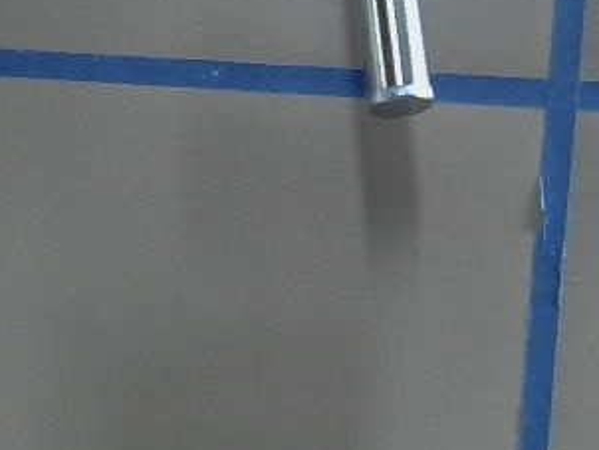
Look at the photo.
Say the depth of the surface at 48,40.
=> 13.1 inches
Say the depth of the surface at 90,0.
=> 13.0 inches
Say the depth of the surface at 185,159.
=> 12.8 inches
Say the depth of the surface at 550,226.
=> 12.1 inches
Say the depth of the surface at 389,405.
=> 12.2 inches
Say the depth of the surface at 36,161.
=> 13.0 inches
